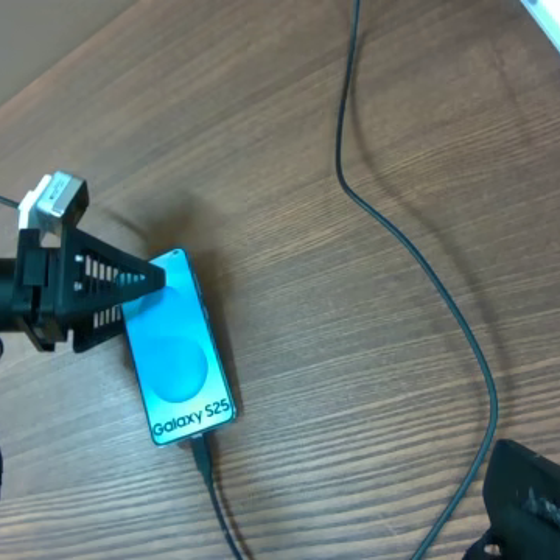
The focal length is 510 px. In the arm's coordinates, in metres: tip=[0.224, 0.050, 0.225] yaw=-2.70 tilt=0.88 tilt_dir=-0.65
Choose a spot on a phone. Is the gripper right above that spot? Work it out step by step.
Phone: pixel (187, 395)
Going straight down, the gripper lands at: (443, 455)
Offset right in the picture ≈ -0.168 m
Offset up in the picture ≈ 0.038 m
Picture right, in the arm's axes = (cos(yaw), sin(yaw)) = (cos(-2.70), sin(-2.70)) = (-0.904, -0.427)
Picture up, in the arm's axes = (-sin(yaw), cos(yaw)) = (0.427, -0.904)
Move = offset right × picture right + offset up × picture up = -0.168 × (-0.904, -0.427) + 0.038 × (0.427, -0.904) = (0.168, 0.037) m
Target = tip + move = (0.224, 0.050) + (0.168, 0.037) = (0.392, 0.087) m
Length of the move = √(0.168² + 0.037²) = 0.172 m
Lined up (within 0.02 m)? 0.172 ≥ 0.02, so no
